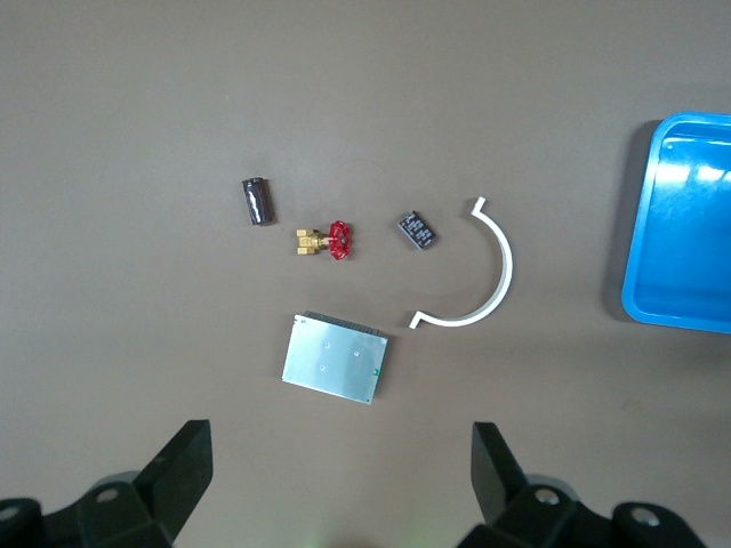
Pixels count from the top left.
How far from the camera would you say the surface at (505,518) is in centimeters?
9.7 centimeters from the camera.
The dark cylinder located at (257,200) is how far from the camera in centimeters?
About 60.0 centimeters from the camera.
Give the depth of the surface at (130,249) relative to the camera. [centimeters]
65.3 centimeters, roughly.
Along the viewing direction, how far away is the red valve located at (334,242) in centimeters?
Depth: 58.0 centimeters.
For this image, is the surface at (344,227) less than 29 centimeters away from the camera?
no
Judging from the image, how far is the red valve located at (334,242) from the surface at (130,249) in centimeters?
Looks like 31.6 centimeters.
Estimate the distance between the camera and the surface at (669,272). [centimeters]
About 58.3 centimeters from the camera.
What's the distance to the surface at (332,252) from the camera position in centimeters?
Depth: 58.4 centimeters.
